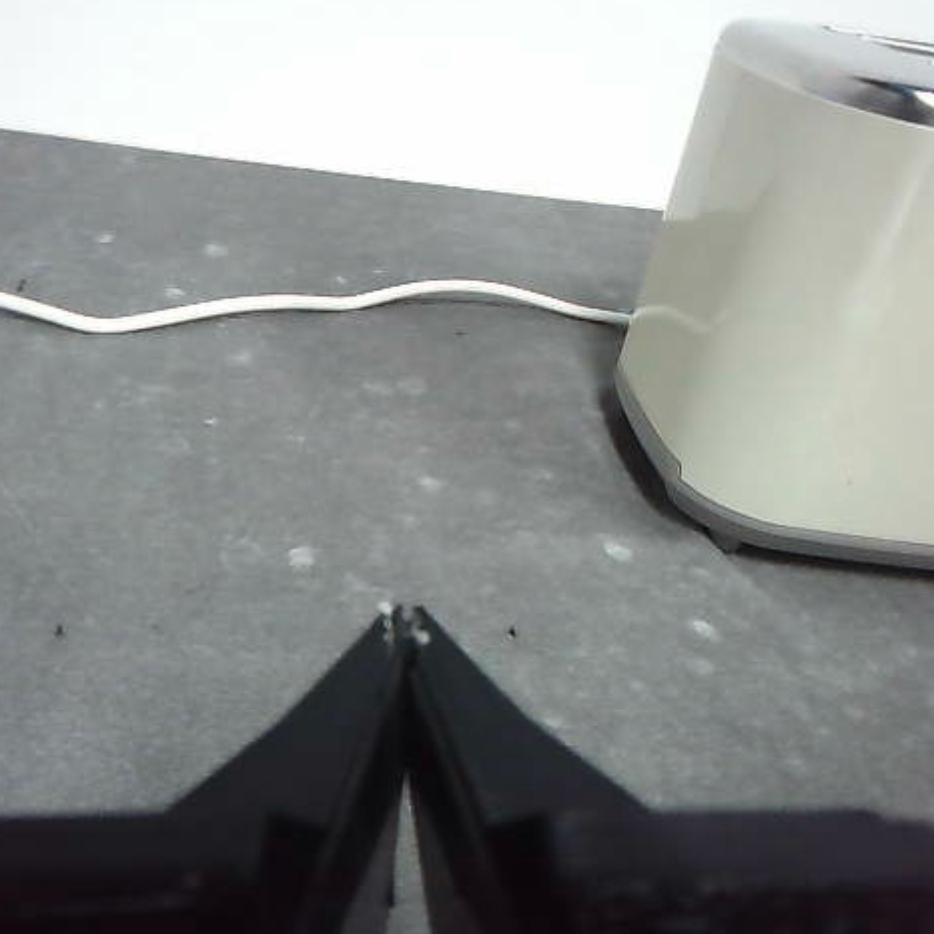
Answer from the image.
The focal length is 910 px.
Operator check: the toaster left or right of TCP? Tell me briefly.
Right.
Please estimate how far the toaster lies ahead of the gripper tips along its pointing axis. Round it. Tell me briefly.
Looks like 0.19 meters.
